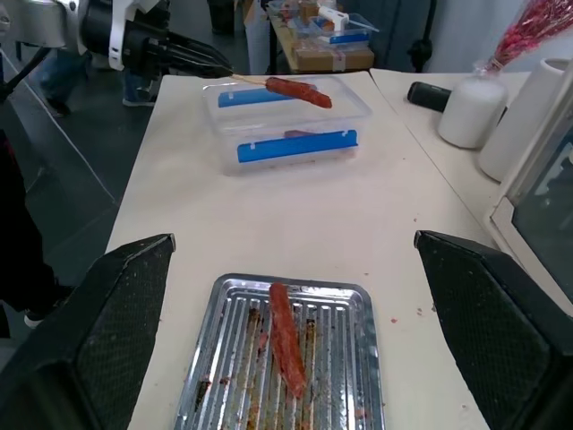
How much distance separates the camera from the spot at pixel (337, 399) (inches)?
Approximately 10.0 inches.

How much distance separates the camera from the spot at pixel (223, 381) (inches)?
Approximately 10.2 inches.

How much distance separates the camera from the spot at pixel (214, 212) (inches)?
Approximately 15.7 inches.

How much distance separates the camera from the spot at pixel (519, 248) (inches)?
Approximately 12.7 inches.

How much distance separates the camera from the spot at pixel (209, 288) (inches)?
Approximately 12.7 inches.

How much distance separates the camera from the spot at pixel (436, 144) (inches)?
Approximately 21.1 inches.

